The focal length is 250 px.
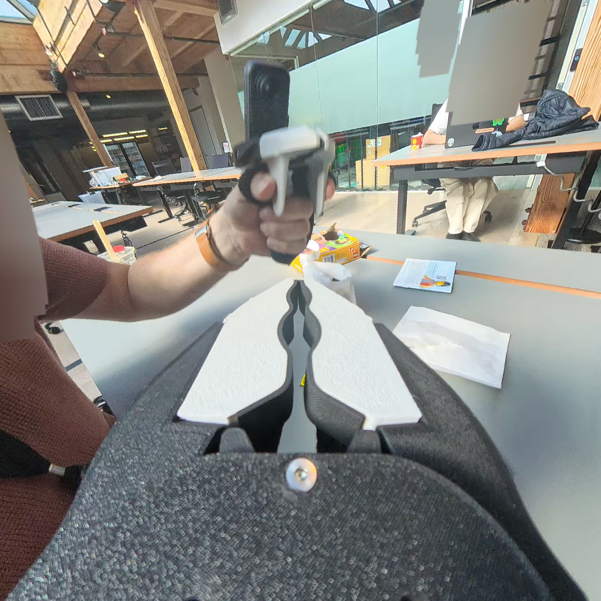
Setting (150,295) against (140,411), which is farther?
(150,295)

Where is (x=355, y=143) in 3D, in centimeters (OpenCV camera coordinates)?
(87.9, -249.7, 401.2)

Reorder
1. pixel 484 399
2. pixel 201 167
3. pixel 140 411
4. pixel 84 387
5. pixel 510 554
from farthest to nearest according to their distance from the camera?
pixel 201 167, pixel 84 387, pixel 484 399, pixel 140 411, pixel 510 554

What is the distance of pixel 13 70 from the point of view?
484.0 centimetres

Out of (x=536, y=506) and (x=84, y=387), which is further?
(x=84, y=387)

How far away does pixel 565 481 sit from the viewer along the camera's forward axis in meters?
0.22

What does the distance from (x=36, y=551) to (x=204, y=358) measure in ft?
0.90

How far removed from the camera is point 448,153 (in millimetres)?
1502

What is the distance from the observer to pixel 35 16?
4.61 meters

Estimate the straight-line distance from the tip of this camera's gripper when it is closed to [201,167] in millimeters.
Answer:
5326

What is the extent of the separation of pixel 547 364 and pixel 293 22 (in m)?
5.22

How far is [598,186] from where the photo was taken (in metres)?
2.60

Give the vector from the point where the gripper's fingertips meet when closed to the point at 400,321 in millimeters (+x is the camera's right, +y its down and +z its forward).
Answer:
(170, 45, 286)

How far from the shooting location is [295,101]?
417.3 centimetres

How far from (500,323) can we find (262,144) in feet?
1.37

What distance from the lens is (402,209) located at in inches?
84.00

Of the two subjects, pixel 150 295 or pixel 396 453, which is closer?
pixel 396 453

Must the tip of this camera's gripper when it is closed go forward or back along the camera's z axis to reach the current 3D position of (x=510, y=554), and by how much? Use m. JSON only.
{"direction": "back", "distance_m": 0.103}

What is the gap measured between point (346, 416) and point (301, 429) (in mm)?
266

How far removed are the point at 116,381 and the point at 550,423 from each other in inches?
23.28

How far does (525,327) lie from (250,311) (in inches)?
17.56

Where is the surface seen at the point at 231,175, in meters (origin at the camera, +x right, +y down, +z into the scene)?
(-0.764, -1.395, 2.805)

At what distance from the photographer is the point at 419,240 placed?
684mm

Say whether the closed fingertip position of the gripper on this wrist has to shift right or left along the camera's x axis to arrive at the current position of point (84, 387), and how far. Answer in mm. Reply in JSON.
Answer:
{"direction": "left", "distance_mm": 1225}

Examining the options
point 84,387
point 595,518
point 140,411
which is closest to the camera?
point 140,411

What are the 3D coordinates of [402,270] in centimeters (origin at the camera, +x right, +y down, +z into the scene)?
(22.4, -6.6, 55.7)

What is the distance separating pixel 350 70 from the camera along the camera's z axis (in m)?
3.46
